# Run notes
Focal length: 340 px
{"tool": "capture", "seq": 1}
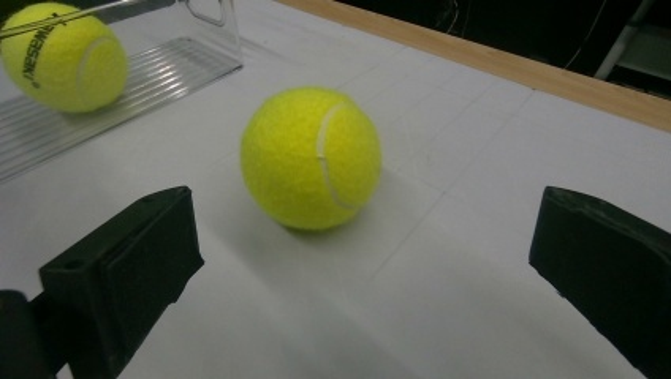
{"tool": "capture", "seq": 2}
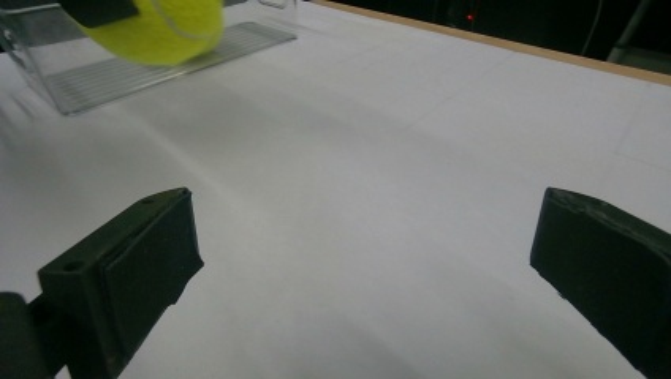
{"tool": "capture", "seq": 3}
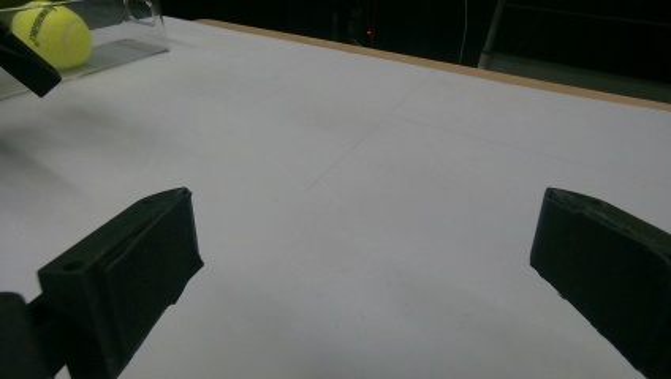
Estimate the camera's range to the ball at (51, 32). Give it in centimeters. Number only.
34.3

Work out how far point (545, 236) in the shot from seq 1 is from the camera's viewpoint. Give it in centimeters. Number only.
8.6

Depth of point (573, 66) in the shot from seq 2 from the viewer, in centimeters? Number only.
33.2

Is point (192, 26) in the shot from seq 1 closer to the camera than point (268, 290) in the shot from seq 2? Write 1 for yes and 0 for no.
0

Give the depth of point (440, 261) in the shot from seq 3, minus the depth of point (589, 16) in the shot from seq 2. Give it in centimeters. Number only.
-104.1

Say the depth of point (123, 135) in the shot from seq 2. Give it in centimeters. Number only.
23.7

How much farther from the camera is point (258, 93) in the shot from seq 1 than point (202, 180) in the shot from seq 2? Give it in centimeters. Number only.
6.1

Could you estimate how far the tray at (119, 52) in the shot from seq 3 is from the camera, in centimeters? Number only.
40.7

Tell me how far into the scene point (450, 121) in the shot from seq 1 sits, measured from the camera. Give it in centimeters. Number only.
23.9

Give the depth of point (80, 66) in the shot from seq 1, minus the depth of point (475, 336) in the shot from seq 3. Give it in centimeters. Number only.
5.5

